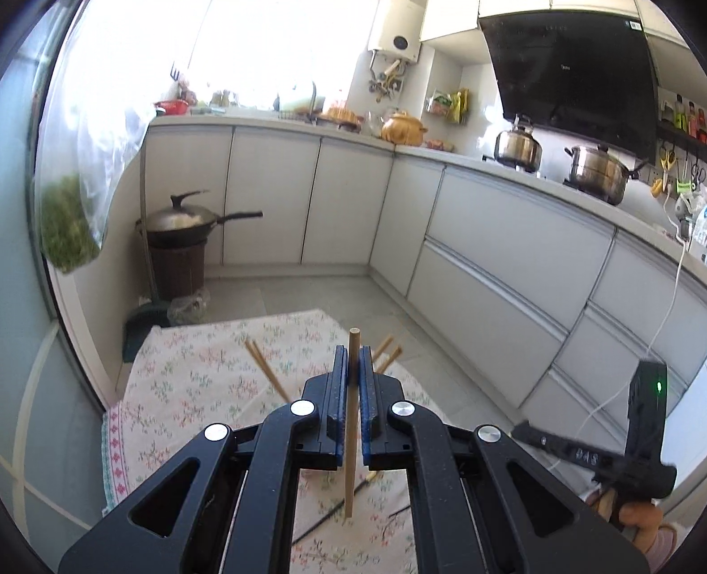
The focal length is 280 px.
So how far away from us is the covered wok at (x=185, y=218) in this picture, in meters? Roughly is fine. 0.82 m or so.
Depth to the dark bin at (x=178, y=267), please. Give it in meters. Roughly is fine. 0.88 m from the camera.
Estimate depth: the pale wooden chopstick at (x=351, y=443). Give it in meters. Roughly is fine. Its depth is about 0.11 m.
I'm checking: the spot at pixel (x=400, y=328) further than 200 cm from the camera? no
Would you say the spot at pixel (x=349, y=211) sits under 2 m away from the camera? yes
